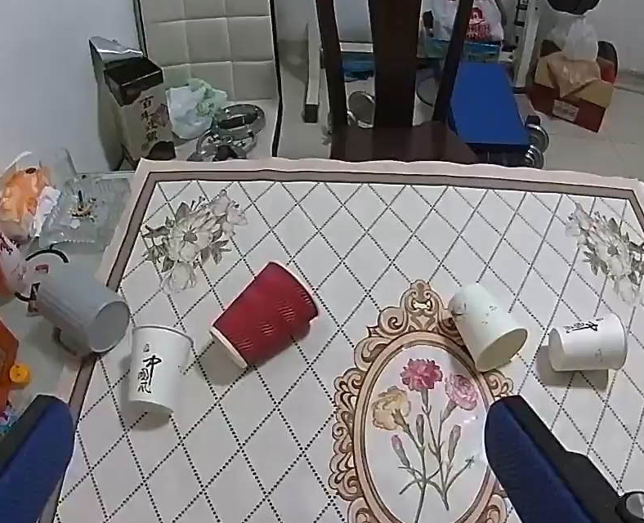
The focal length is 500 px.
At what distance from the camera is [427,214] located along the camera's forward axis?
2.524 feet

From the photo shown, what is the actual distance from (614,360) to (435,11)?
2.012m

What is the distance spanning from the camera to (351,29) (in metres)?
2.378

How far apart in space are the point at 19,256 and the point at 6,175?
17.2 centimetres

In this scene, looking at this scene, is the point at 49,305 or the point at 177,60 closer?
the point at 49,305

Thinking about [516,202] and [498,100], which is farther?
[498,100]

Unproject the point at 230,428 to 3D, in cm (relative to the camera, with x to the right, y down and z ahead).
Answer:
(-10.4, 19.5, 55.7)

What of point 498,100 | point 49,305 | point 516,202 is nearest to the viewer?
point 49,305

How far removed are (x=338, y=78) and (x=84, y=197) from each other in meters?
0.839

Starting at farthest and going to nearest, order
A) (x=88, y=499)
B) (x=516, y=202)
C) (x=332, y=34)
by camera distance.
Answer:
1. (x=332, y=34)
2. (x=516, y=202)
3. (x=88, y=499)

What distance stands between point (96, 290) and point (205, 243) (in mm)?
194

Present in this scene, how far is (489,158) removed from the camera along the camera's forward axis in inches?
72.13

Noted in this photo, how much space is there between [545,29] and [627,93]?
0.826 metres

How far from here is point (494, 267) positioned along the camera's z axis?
70.5cm

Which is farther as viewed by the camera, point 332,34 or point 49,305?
point 332,34

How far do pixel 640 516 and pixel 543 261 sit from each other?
2.288ft

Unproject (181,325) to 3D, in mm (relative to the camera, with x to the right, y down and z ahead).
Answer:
(-185, 86, 646)

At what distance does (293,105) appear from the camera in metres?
2.220

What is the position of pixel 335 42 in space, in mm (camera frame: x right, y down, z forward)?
(45, -594, 1276)

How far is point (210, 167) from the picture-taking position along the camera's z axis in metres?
0.841

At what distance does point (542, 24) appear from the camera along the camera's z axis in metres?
2.075

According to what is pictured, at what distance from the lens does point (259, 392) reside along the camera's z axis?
23.10 inches

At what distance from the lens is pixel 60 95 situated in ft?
3.230
